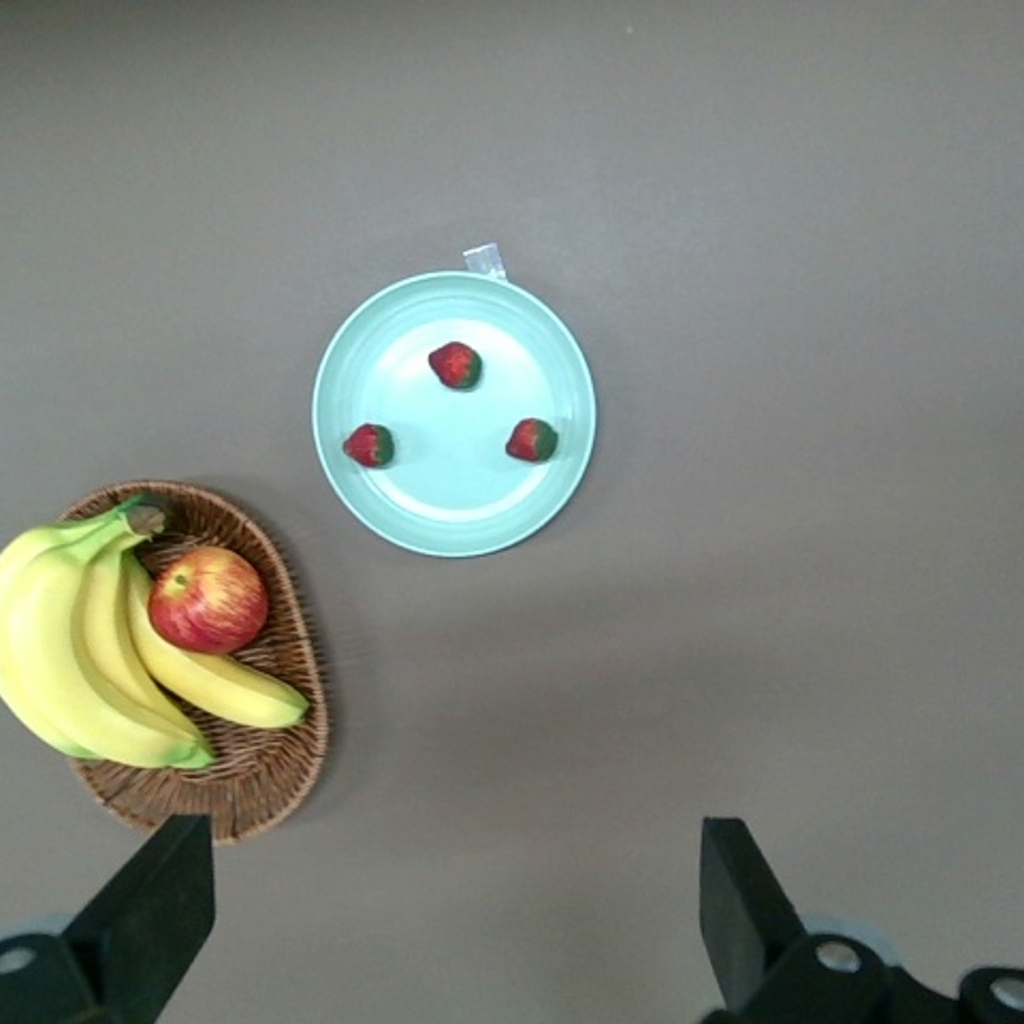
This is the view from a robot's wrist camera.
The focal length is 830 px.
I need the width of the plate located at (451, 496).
Around 19.8 centimeters across.
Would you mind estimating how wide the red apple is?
Somewhere near 7.3 centimeters.
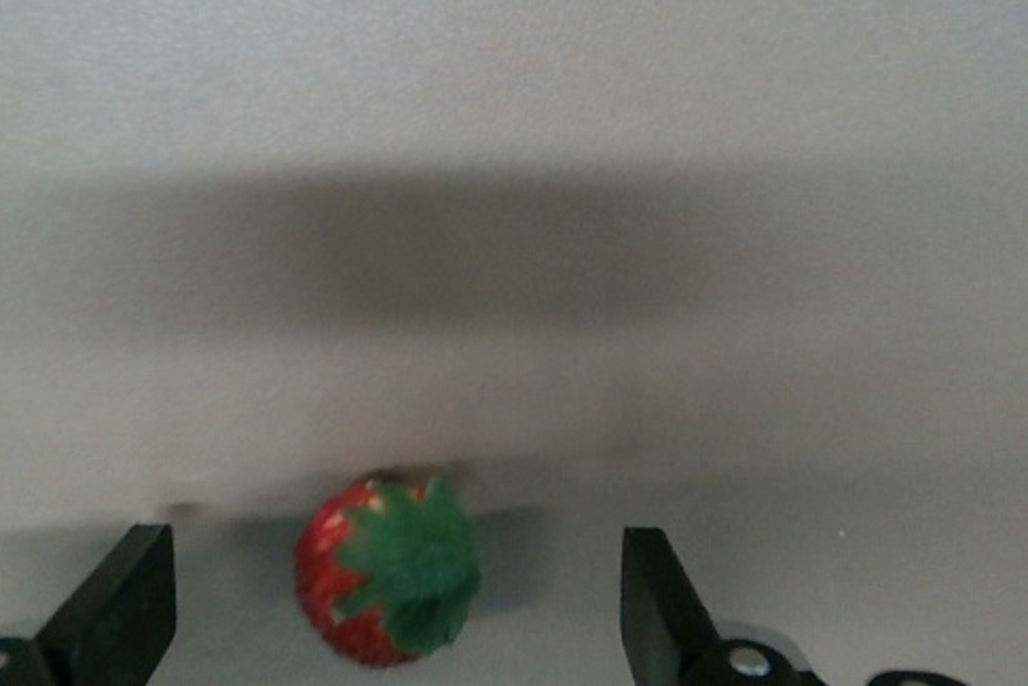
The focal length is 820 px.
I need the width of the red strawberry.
Around 3.3 centimeters across.
